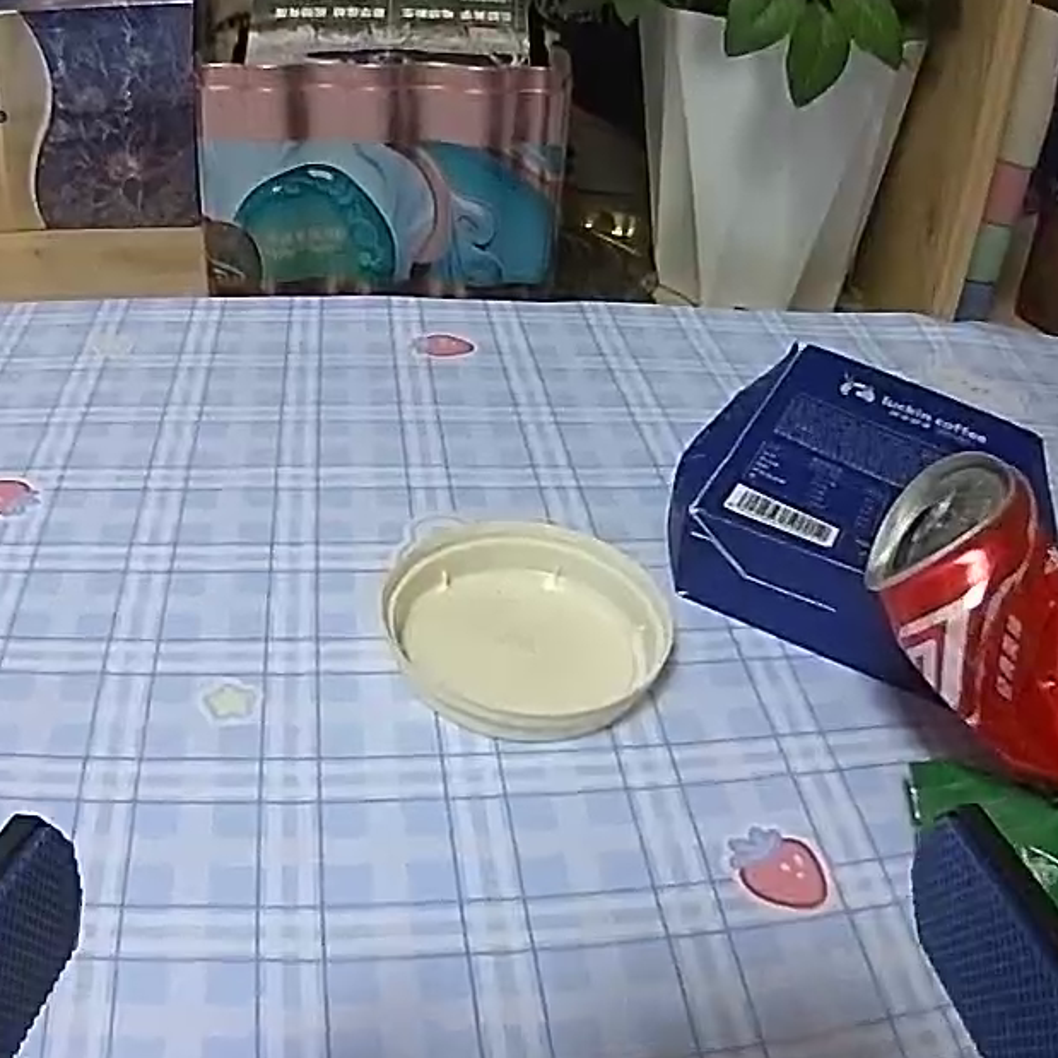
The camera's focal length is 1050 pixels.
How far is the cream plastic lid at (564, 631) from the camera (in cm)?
33.4
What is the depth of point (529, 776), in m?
0.29
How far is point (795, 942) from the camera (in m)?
0.25
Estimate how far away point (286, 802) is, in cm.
27.7
